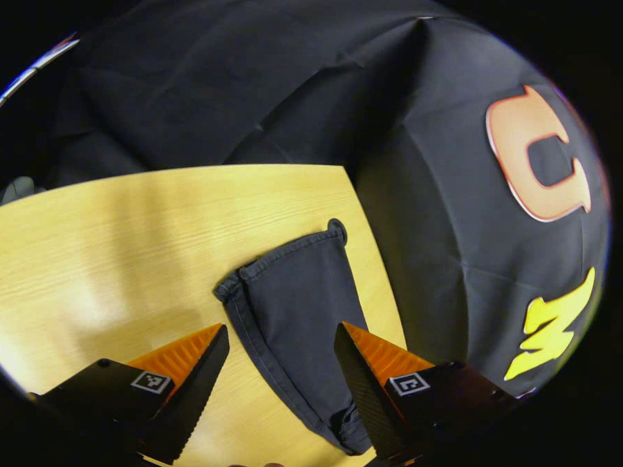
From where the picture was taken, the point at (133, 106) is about 0.350 m away.
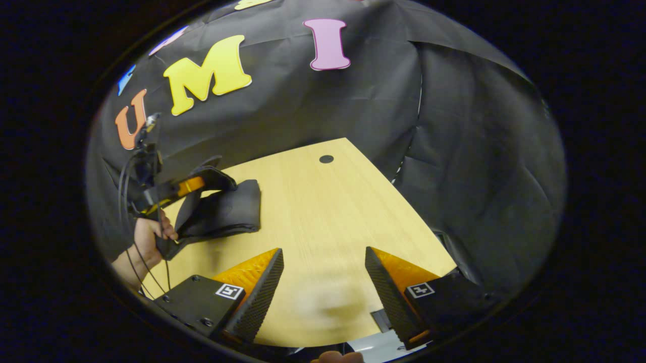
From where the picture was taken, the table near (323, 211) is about 0.381 m away.
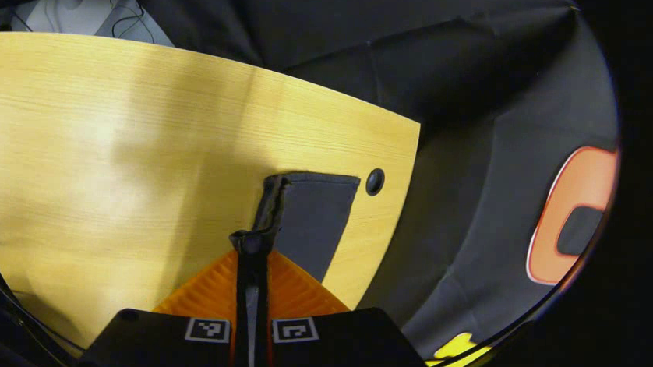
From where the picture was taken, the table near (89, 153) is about 0.172 m away.
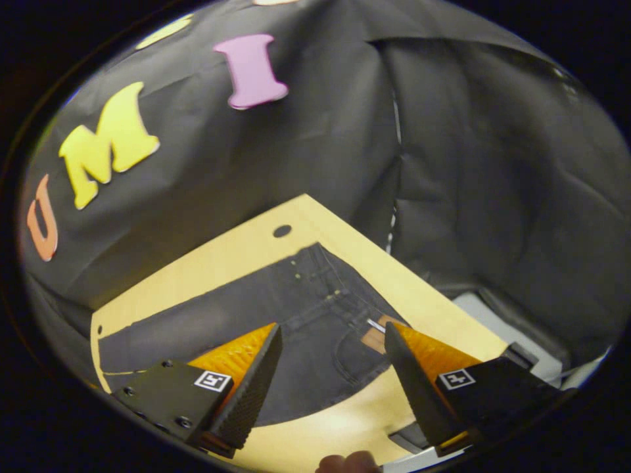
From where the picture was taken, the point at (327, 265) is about 0.376 m away.
